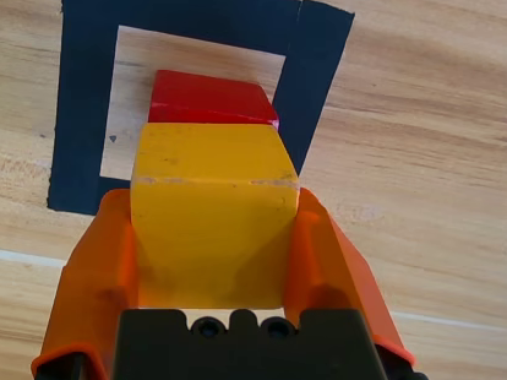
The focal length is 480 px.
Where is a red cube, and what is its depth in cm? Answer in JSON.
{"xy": [211, 101], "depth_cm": 15.4}
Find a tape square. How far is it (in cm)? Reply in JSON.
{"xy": [82, 96], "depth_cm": 18.5}
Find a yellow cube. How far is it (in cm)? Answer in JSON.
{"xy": [213, 212], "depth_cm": 12.2}
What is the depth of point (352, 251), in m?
0.114
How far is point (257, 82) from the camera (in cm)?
18.2
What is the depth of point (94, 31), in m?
0.174
